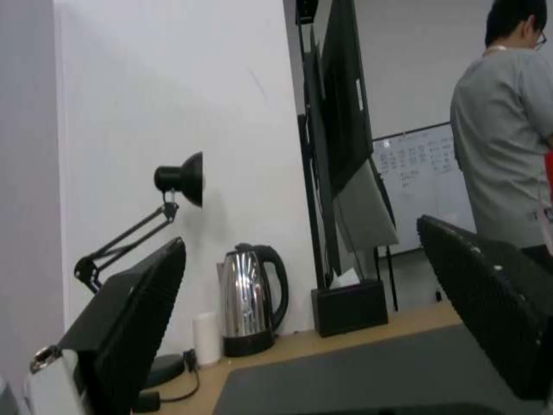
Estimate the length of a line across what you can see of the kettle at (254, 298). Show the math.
True size: about 19.8 cm
Edges: (221, 301), (288, 296)
Size in the image = sqrt((288 - 221)^2 + (301 - 296)^2) = 67 px
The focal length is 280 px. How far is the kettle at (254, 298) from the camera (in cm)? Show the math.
Distance = focal length * true size / size in the image = 280 * 19.8 / 67 = 82.7 cm
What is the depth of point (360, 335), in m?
0.742
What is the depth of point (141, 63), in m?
0.992
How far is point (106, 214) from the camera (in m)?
0.941
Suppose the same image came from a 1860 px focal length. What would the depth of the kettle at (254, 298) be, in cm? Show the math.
Distance = focal length * true size / size in the image = 1860 * 19.8 / 67 = 549.7 cm
